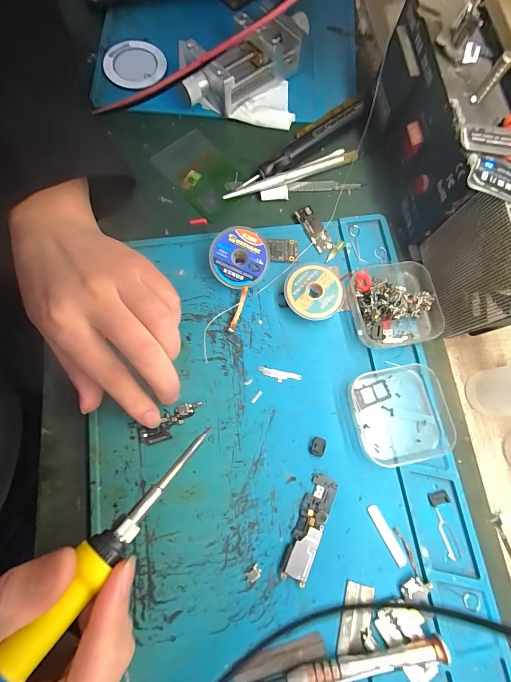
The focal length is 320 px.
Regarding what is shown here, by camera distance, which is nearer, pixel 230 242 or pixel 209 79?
pixel 230 242

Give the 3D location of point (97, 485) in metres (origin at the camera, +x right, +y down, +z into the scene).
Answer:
(-0.105, 0.096, 0.215)

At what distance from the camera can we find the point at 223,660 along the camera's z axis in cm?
19.5

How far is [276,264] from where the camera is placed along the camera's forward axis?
0.852 feet

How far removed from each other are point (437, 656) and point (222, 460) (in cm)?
16.8

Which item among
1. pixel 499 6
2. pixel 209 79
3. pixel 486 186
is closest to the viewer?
pixel 486 186

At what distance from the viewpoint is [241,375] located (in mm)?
238

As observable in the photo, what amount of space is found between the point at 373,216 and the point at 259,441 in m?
0.21

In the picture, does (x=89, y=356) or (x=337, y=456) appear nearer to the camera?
(x=89, y=356)

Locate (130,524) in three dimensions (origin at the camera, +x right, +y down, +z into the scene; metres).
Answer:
(-0.062, 0.091, 0.161)

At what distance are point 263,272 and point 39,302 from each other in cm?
15.0

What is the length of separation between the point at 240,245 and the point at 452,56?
182 millimetres

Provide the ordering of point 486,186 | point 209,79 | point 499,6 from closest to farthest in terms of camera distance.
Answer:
1. point 486,186
2. point 499,6
3. point 209,79

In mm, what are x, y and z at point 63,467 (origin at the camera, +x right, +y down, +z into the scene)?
(-130, 85, 218)

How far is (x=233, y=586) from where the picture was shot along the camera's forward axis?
20.5 cm

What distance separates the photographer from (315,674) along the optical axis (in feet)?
0.62

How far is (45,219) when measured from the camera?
216mm

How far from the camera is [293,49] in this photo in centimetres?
28.9

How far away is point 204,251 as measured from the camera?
0.26 m

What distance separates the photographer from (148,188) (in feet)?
0.90

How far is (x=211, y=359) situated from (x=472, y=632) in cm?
24.0

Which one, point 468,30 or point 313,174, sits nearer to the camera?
point 468,30

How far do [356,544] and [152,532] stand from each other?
0.13 metres
